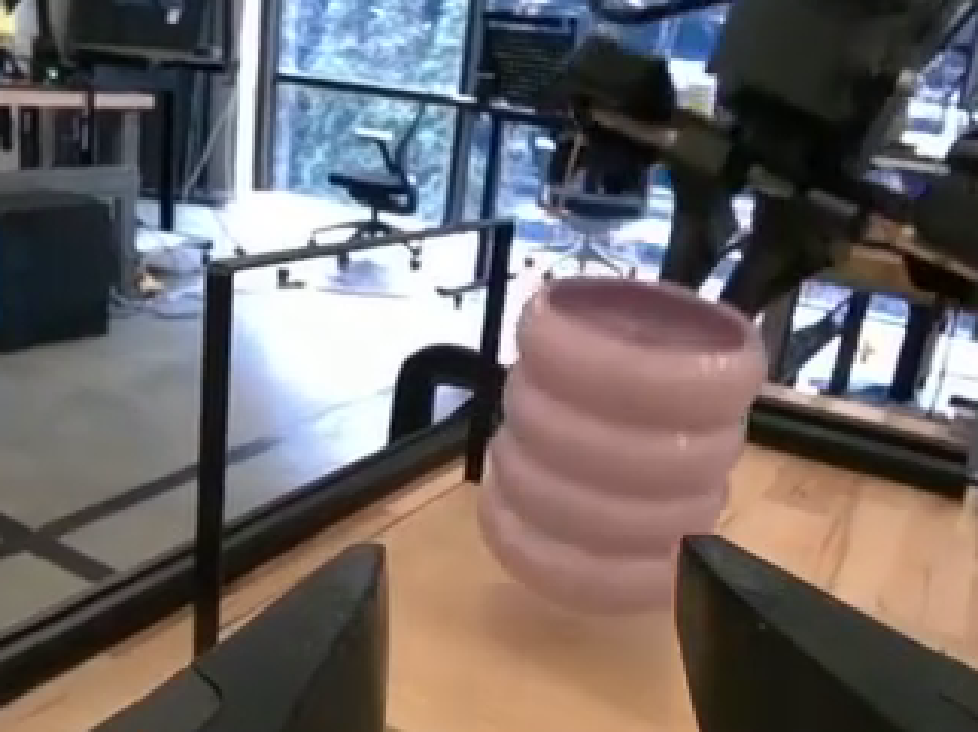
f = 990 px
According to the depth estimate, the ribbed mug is 0.318 m from the camera.
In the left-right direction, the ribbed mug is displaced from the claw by 0.055 m right.
